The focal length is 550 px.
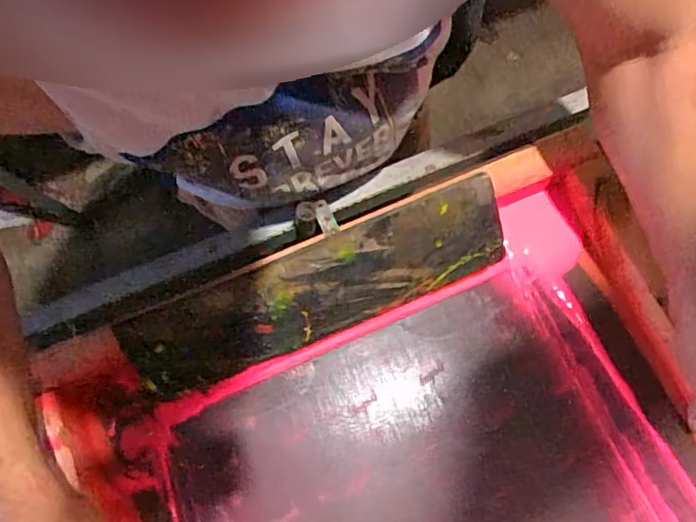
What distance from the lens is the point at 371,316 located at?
0.556 m

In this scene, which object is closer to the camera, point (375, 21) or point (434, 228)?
point (375, 21)

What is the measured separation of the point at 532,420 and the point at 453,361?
95mm

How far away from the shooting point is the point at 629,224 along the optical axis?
0.536 meters

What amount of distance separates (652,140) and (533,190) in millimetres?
176

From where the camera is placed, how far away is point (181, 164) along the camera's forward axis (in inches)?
15.62

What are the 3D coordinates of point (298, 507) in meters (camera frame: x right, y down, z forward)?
(-0.048, 0.237, 0.529)

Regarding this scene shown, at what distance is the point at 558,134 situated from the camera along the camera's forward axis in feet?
1.902

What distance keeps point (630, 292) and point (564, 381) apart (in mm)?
112

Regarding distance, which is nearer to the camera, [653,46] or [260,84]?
[260,84]

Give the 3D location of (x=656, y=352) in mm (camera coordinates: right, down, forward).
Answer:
(305, 91, 543)

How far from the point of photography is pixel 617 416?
1.777 feet

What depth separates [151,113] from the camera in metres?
0.336

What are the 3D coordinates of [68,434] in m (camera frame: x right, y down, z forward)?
(-0.255, 0.158, 0.502)

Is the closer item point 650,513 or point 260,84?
point 260,84

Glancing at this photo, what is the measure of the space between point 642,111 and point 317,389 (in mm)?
381

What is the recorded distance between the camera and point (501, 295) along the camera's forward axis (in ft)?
1.909

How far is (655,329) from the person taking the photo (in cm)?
53.7

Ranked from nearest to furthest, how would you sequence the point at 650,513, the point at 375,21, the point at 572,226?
1. the point at 375,21
2. the point at 650,513
3. the point at 572,226

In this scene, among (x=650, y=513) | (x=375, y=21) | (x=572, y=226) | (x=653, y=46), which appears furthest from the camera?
(x=572, y=226)

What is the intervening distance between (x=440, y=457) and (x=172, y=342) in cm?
28.2

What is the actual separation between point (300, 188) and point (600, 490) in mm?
402

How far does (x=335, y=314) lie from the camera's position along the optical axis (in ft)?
1.783
